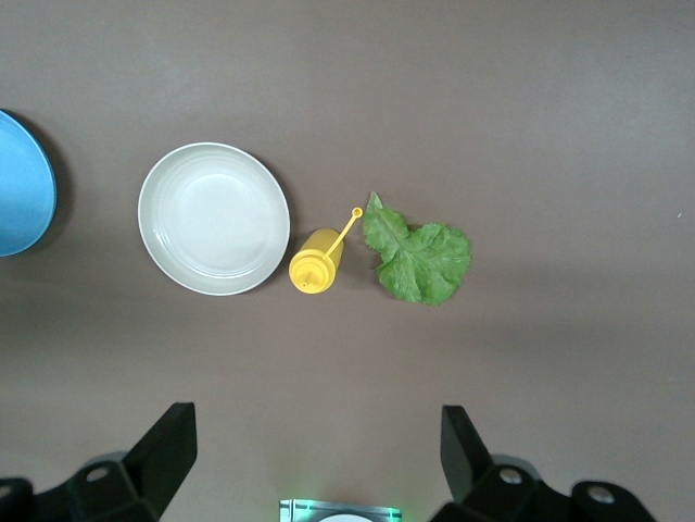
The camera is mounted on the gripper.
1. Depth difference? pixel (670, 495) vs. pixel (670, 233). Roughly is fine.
My estimate is 4 inches.
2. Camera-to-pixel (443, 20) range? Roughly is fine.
Its depth is about 19 inches.
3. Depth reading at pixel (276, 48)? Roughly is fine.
About 20 inches.
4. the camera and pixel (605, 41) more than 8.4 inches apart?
Yes
